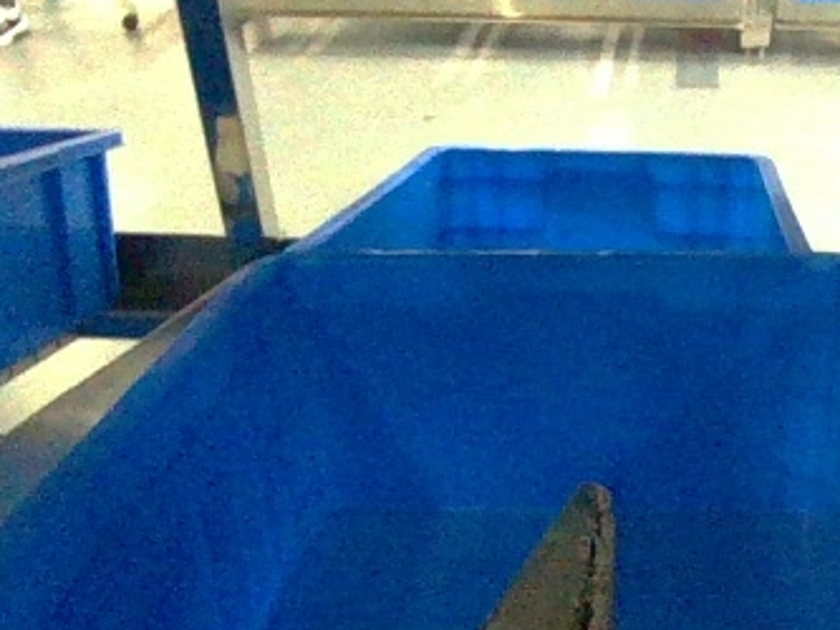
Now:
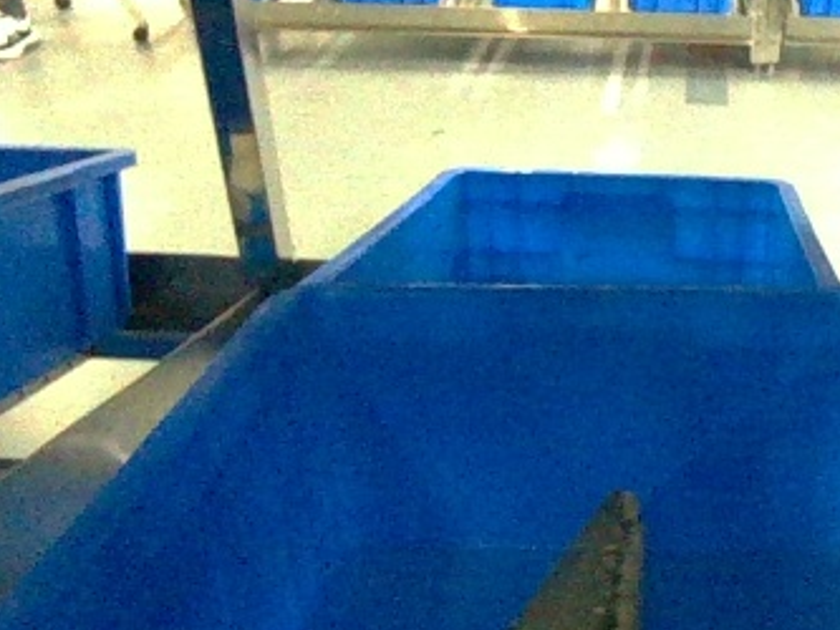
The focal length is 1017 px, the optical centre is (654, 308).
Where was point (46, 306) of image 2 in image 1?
[33, 283]
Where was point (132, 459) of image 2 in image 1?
[104, 420]
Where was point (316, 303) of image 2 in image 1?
[290, 270]
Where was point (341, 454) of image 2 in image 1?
[321, 420]
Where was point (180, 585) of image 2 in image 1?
[158, 538]
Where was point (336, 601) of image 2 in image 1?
[316, 562]
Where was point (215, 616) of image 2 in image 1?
[194, 570]
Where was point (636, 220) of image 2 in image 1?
[618, 197]
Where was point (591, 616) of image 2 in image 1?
on the gripper
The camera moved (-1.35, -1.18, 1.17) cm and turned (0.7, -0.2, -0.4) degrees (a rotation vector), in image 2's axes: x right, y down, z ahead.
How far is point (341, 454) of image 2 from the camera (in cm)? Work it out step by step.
Same point in image 1: (321, 420)
Lens distortion: small
Corrected for the turn = (321, 420) rotated by (-0.7, 0.2, 0.4) degrees = (324, 430)
Disparity in y = 430 − 454 = -24 px
Pixels from centre = 430 − 308 = 122 px
Depth = (focal length × move down − pixels from centre × move ahead) / disparity = (1017 × (-1.18) − 122 × 1.17) / (-24) = (-1200.06 − 142.74) / (-24) = -1342.8 / (-24) = 55.9 cm
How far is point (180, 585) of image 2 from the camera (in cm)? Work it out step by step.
Same point in image 1: (158, 538)
Lens distortion: small
Corrected for the turn = (158, 538) rotated by (-0.7, 0.2, 0.4) degrees = (159, 547)
Disparity in y = 547 − 585 = -38 px
Pixels from centre = 547 − 308 = 239 px
Depth = (focal length × move down − pixels from centre × move ahead) / disparity = (1017 × (-1.18) − 239 × 1.17) / (-38) = (-1200.06 − 279.63) / (-38) = -1479.69 / (-38) = 38.9 cm
